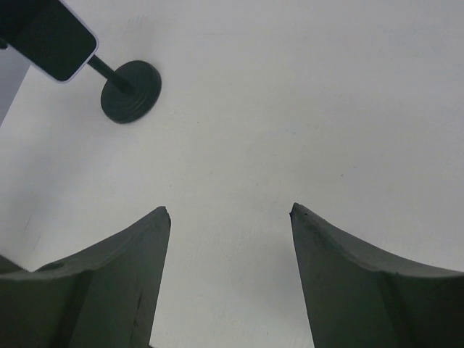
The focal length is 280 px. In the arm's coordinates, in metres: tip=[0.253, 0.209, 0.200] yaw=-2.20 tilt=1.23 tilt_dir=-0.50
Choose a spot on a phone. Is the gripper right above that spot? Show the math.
Phone: at (42, 29)
Where the gripper would land: (291, 243)
Offset right in the image ≈ -0.226 m
Offset up in the image ≈ 0.221 m
Image right, in the arm's axes = (cos(yaw), sin(yaw)) = (cos(-2.20), sin(-2.20)) = (-0.589, -0.808)
Image up, in the arm's axes = (-sin(yaw), cos(yaw)) = (0.808, -0.589)
Move = offset right × image right + offset up × image up = -0.226 × (-0.589, -0.808) + 0.221 × (0.808, -0.589) = (0.312, 0.052) m
New position = tip + move = (0.253, 0.209) + (0.312, 0.052) = (0.565, 0.261) m
Length of the move = √(0.312² + 0.052²) = 0.316 m
Lined up (within 0.02 m)? 0.316 ≥ 0.02, so no
